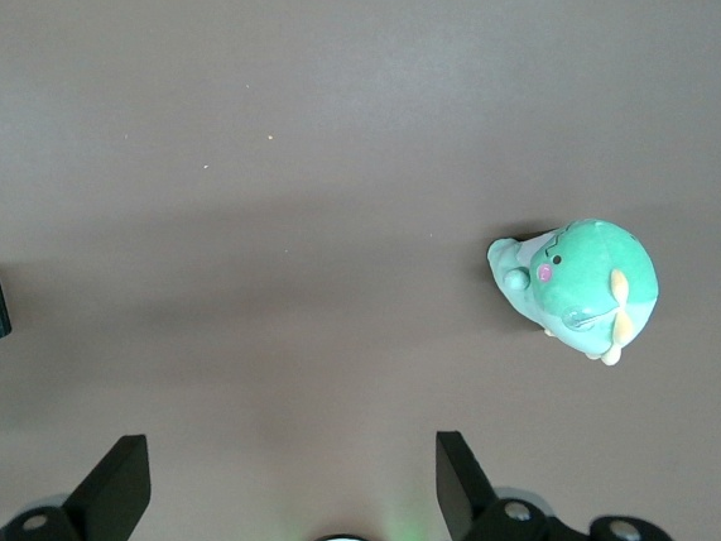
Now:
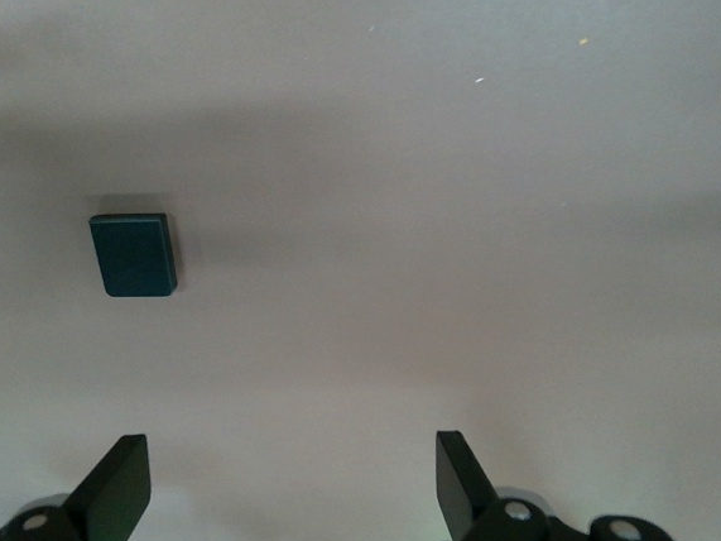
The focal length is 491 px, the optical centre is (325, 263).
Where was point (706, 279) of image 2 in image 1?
[406, 303]
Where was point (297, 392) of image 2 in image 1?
[116, 414]
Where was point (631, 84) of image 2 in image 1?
[310, 164]
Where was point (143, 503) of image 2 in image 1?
on the gripper
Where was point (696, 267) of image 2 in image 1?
[395, 294]
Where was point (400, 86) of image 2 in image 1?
[152, 174]
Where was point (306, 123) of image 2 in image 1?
[91, 202]
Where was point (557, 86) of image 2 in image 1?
[260, 168]
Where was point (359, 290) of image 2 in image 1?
[149, 325]
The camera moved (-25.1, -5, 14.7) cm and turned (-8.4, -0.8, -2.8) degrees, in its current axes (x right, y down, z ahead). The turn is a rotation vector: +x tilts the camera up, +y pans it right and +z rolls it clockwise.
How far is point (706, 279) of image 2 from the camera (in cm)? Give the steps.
Match in image 1: (406, 303)
Lens distortion: small
Corrected for the turn = (406, 303) rotated by (8.4, 0.8, 2.8) degrees = (413, 235)
Shift in x = 413 − 706 = -293 px
Pixels from centre = 413 − 325 = 88 px
Depth = (focal length × move right − pixels from centre × move ahead) / shift = (491 × (-25.1) − 88 × 14.7) / (-293) = (-12324.1 − 1293.6) / (-293) = -13617.7 / (-293) = 46.5 cm
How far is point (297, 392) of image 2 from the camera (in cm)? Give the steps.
Match in image 1: (116, 414)
Lens distortion: small
Corrected for the turn = (116, 414) rotated by (8.4, 0.8, 2.8) degrees = (125, 328)
Shift in x = 125 − 297 = -172 px
Pixels from centre = 125 − 325 = -200 px
Depth = (focal length × move right − pixels from centre × move ahead) / shift = (491 × (-25.1) − (-200) × 14.7) / (-172) = (-12324.1 − (-2940)) / (-172) = -9384.1 / (-172) = 54.6 cm
